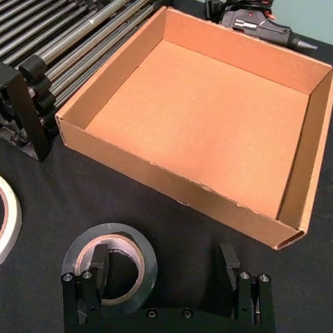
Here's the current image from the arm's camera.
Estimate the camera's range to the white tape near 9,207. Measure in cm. It's 19.6 centimeters away.
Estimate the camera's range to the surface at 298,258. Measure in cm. It's 21.1 centimeters away.
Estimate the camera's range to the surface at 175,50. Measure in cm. It's 33.5 centimeters away.
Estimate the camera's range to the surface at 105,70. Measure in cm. It's 24.8 centimeters away.
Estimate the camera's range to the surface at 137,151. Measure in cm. It's 24.8 centimeters away.
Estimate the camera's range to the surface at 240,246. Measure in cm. It's 21.1 centimeters away.
